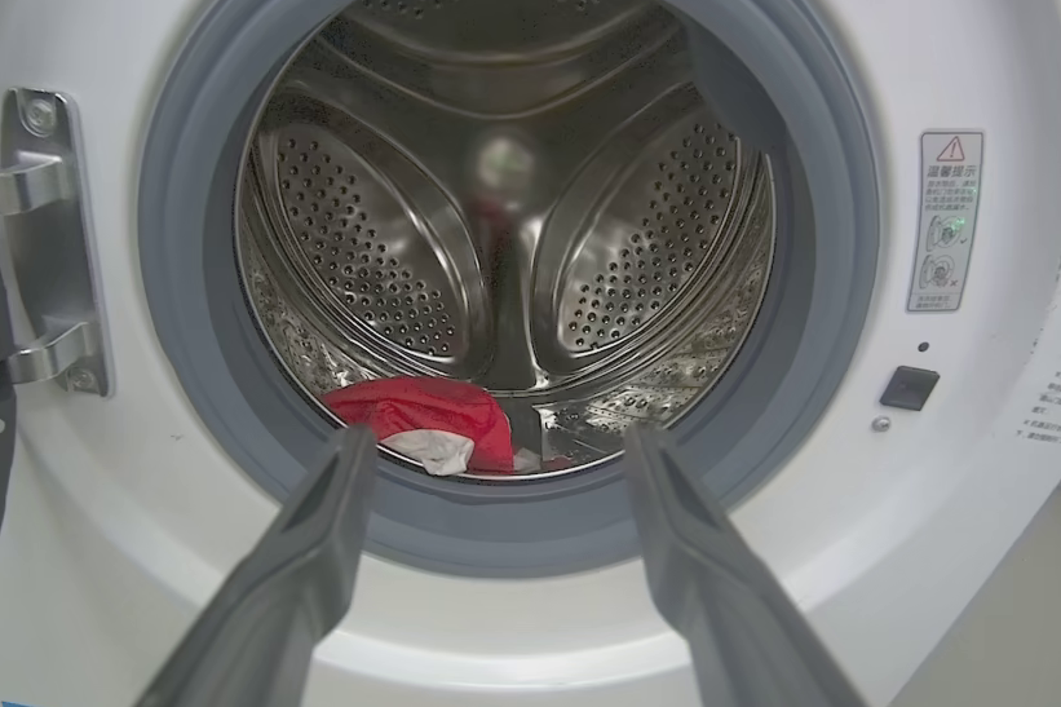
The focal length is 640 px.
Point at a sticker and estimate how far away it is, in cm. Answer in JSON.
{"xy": [950, 149], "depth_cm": 26.6}
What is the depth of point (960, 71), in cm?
25.0
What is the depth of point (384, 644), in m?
0.418
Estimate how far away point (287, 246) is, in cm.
69.3
